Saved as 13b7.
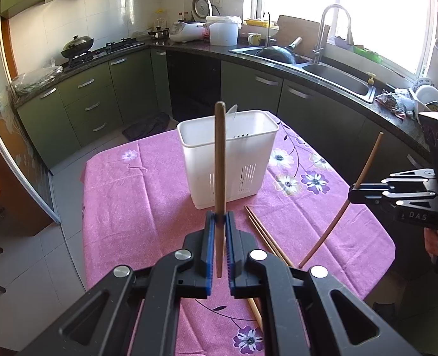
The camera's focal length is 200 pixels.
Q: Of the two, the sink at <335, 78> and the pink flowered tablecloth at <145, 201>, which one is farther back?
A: the sink
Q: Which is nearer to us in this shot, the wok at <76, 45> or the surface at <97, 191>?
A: the surface at <97, 191>
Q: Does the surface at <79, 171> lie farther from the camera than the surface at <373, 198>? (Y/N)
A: Y
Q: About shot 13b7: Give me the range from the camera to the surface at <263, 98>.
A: 912 millimetres
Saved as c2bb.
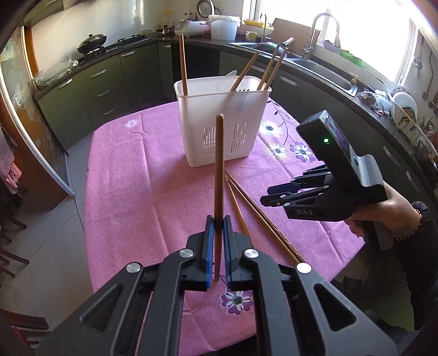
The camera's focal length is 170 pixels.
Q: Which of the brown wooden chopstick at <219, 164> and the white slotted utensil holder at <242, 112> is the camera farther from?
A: the white slotted utensil holder
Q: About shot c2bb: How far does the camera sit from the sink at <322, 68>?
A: 762 millimetres
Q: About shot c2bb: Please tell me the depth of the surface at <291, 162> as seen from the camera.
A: 355 millimetres
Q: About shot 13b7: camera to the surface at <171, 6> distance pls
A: 1421 millimetres
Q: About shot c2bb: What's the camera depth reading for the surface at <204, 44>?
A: 868 millimetres
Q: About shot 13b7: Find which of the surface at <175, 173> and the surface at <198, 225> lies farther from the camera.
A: the surface at <175, 173>
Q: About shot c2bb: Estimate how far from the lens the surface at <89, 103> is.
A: 1130 millimetres
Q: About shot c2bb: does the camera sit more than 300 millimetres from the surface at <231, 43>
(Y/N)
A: Y
